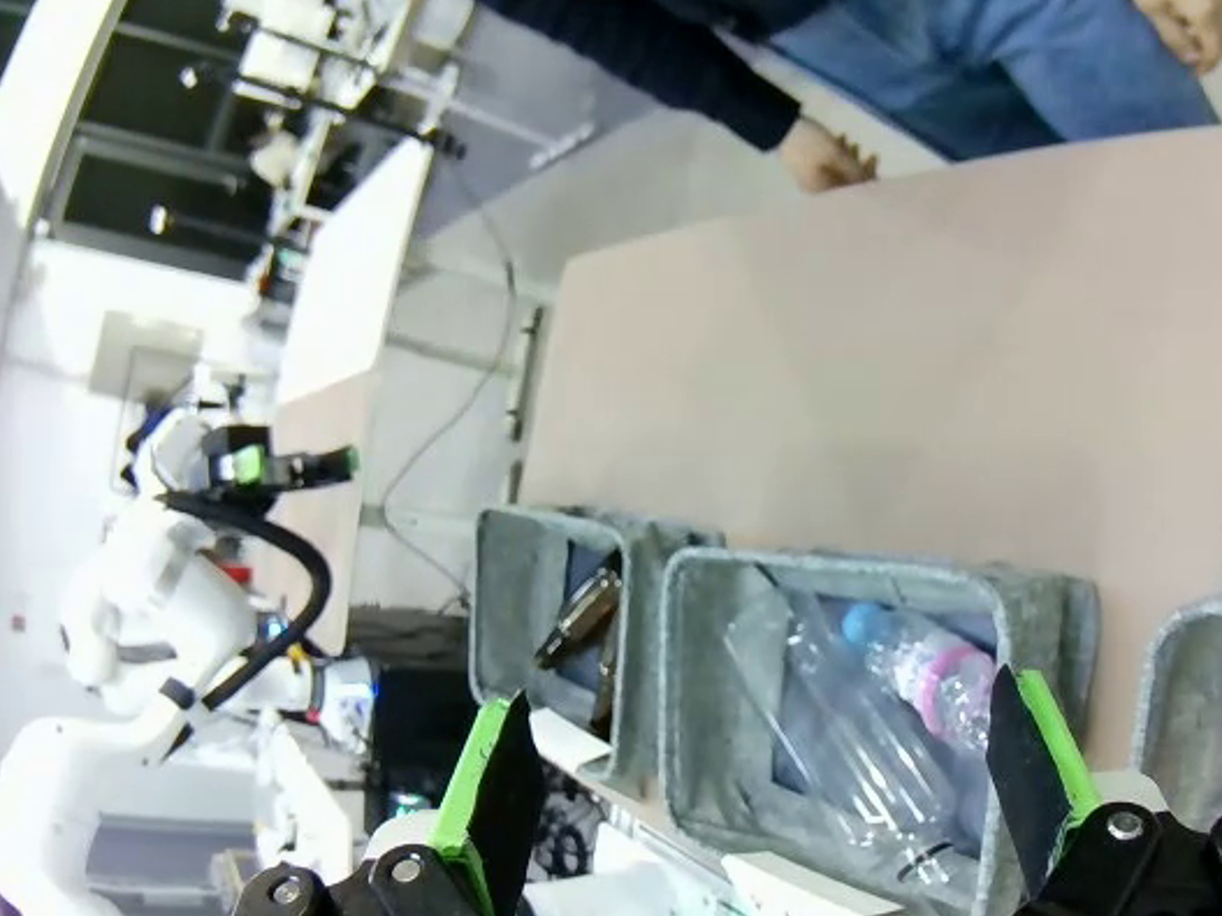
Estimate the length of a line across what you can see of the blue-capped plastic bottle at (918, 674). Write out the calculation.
Real span ≈ 5.0 cm
Edges: (904, 700), (944, 629)
Span in pixels = √((944 - 904)² + (700 - 629)²) = 81 px
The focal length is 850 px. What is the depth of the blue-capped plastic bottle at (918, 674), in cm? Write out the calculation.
Depth = focal length · real span / span in pixels = 850 · 5.0 / 81 = 52.5 cm
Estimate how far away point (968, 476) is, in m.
0.56
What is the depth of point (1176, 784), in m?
0.38
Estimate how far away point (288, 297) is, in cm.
489.2
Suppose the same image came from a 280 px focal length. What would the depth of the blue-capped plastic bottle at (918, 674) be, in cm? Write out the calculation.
Depth = focal length · real span / span in pixels = 280 · 5.0 / 81 = 17.3 cm
